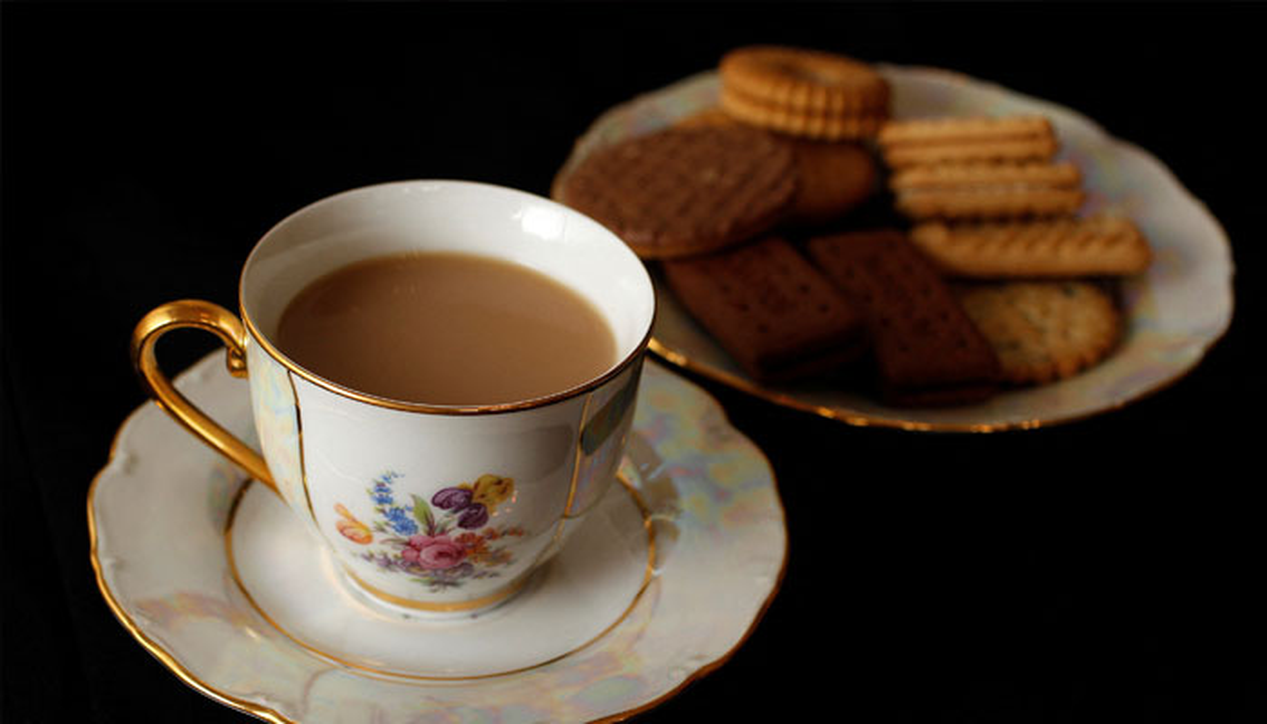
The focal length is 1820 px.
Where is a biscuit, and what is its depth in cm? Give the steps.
Pixel: (1036, 248)
Edges: (911, 239), (1150, 250)
Span in the image = sqrt((1150 - 911)**2 + (250 - 239)**2) = 239 px
Physical span ~ 6.8 cm
Depth = focal length * physical span / span in the image = 1820 * 6.8 / 239 = 51.8 cm
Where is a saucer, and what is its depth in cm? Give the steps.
Pixel: (399, 659)
Edges: (100, 583), (779, 578)
Span in the image = sqrt((779 - 100)**2 + (583 - 578)**2) = 679 px
Physical span ~ 14.1 cm
Depth = focal length * physical span / span in the image = 1820 * 14.1 / 679 = 37.8 cm
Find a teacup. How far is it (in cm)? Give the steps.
Pixel: (422, 457)
Edges: (147, 315), (618, 460)
Span in the image = sqrt((618 - 147)**2 + (460 - 315)**2) = 493 px
Physical span ~ 9.9 cm
Depth = focal length * physical span / span in the image = 1820 * 9.9 / 493 = 36.5 cm
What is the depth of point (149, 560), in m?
0.37
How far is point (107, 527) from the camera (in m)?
0.37
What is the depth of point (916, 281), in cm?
49.2
